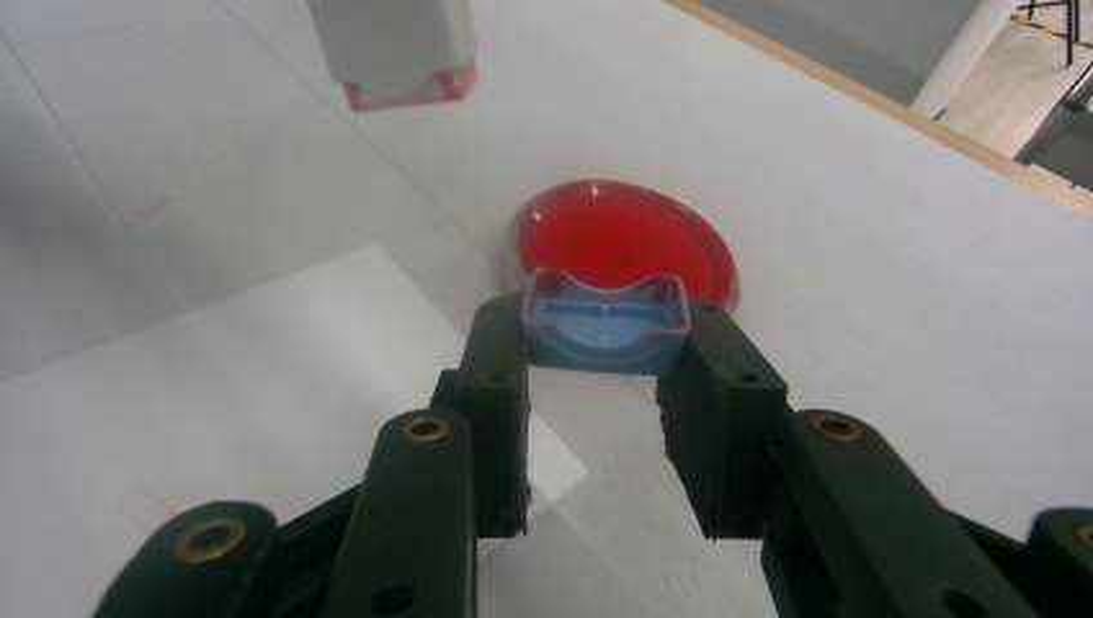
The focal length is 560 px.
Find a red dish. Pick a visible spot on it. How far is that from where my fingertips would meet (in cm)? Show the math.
Where the fingertips would meet: at (590, 340), depth: about 11.2 cm
Red dish: at (604, 230), depth: about 19.7 cm
Ahead = object depth - fingertip depth = 19.7 - 11.2 = 8.5 cm
Right of the fingertips: about 1.2 cm
Down from the fingertips: about -3.4 cm
Distance = sqrt(ahead^2 + right^2 + down^2) = sqrt(8.5^2 + 1.2^2 + (-3.4)^2) = 9.2 cm
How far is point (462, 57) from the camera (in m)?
0.096
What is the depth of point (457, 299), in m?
0.180
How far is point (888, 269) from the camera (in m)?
0.235
